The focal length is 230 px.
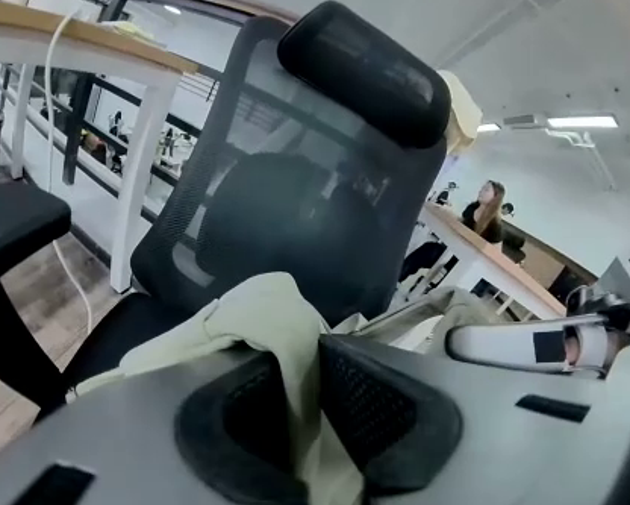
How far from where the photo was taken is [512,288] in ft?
1.592

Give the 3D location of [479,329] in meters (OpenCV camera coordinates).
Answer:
(0.105, 0.052, 0.127)

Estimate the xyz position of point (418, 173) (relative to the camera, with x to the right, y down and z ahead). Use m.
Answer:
(0.230, -0.169, 0.454)

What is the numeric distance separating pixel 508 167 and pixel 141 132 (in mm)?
6587

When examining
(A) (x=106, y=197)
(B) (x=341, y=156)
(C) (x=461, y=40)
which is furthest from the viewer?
(C) (x=461, y=40)

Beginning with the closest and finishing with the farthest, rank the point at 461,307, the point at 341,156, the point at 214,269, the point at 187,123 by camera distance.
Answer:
the point at 461,307, the point at 214,269, the point at 341,156, the point at 187,123

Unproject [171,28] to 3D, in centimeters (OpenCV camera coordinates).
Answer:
(-382.1, -571.5, 364.1)

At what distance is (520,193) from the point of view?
12.633ft

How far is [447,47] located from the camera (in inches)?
109.66

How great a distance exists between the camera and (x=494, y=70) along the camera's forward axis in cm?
252.3

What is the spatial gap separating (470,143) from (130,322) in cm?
75.1

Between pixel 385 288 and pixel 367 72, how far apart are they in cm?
41.8

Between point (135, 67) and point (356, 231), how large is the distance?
20.63 inches

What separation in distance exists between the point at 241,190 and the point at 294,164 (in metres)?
0.099

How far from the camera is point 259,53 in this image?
1.003 ft

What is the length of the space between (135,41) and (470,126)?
716 mm

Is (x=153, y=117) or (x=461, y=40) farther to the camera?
(x=461, y=40)

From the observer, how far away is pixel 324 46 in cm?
29.1

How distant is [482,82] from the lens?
302.8cm

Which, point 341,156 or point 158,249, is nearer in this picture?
point 158,249

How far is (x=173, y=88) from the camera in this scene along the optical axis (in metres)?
0.388

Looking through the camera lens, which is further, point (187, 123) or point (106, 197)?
point (106, 197)

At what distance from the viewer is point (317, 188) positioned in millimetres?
382
